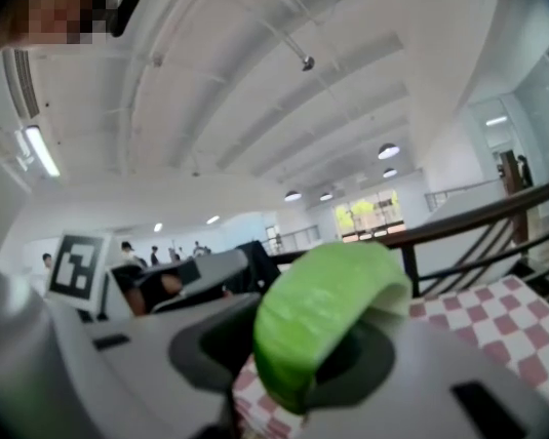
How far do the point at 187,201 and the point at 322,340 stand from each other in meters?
4.713

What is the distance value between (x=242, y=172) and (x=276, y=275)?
4794 mm

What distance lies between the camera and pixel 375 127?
11.610 ft

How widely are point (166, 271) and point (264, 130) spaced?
153.02 inches

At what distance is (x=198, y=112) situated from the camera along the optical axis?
7.851 ft

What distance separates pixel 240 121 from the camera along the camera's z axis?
3006 mm

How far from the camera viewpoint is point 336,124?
11.518 ft

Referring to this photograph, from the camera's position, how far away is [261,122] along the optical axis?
327.4cm

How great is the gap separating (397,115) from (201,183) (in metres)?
5.822

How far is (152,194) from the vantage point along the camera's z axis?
11.179 feet

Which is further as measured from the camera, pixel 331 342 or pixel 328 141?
pixel 328 141

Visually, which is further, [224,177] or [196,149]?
[224,177]

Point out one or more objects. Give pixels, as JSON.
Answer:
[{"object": "bright green vegetable", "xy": [320, 316]}]

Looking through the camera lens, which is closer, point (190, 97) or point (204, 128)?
point (190, 97)

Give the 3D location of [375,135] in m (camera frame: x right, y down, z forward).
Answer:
(2.972, -2.509, 3.764)

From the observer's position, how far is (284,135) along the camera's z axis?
3.755 metres

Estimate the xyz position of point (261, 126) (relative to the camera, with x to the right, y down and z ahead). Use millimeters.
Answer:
(-331, -2213, 3363)

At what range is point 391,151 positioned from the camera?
9.201ft
